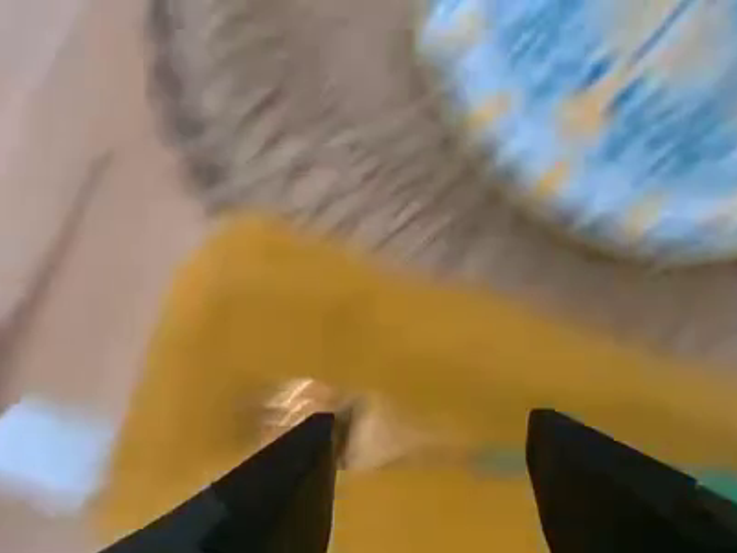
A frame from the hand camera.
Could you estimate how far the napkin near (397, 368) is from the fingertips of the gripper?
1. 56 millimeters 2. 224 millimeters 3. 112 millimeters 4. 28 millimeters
3
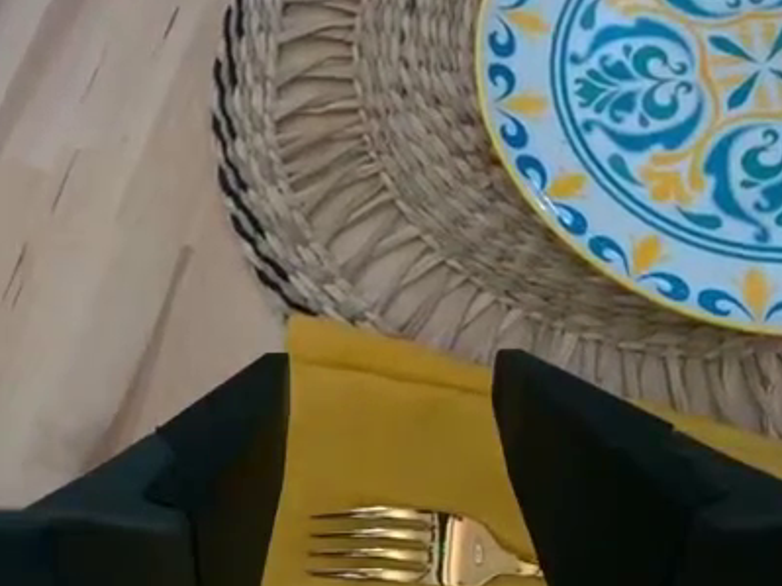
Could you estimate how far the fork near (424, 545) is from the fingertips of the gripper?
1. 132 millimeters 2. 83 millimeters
1
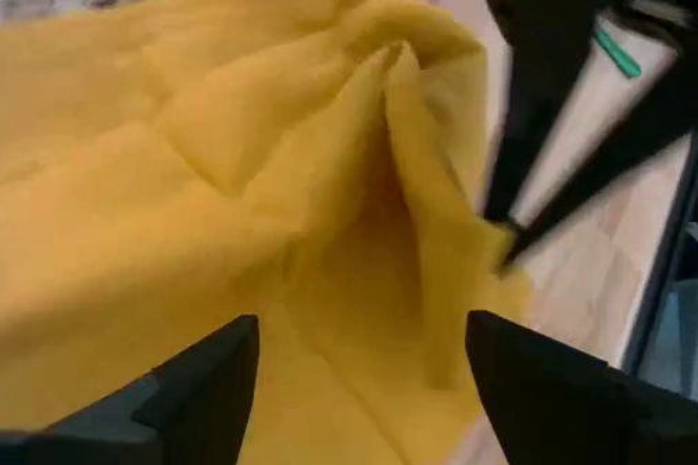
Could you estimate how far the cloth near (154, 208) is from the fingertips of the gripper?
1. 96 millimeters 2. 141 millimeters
1
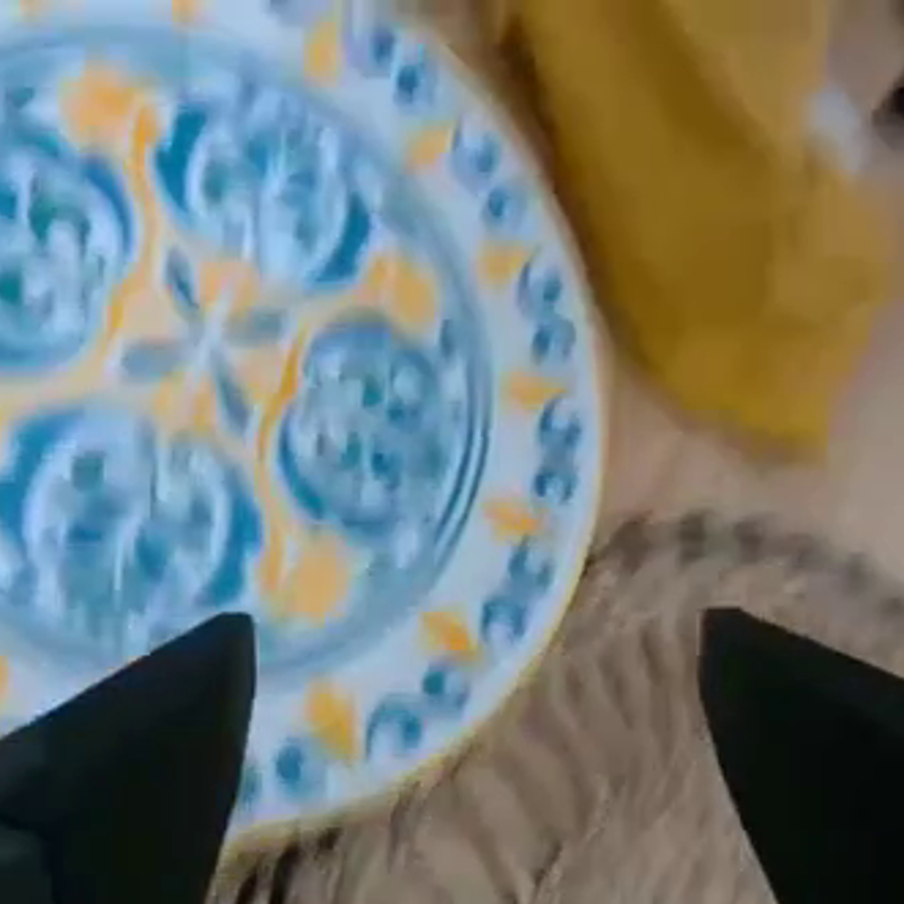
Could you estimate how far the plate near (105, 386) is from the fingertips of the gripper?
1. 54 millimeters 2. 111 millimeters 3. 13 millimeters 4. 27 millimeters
2
